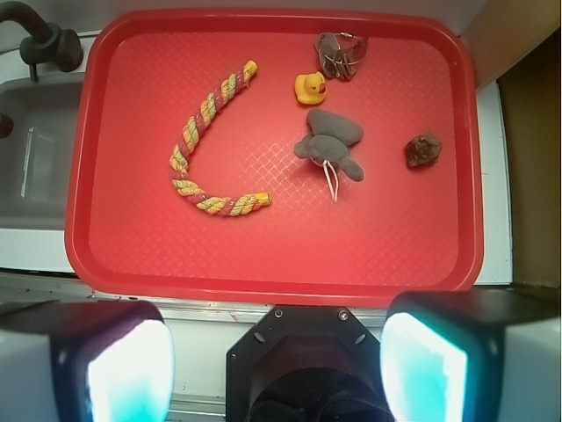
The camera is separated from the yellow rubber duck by 28.3 centimeters.
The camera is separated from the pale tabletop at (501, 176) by 29.1 centimeters.
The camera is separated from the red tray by 28.0 centimeters.
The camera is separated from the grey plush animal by 25.7 centimeters.
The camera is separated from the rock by 26.6 centimeters.
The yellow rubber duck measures 3.1 centimeters across.
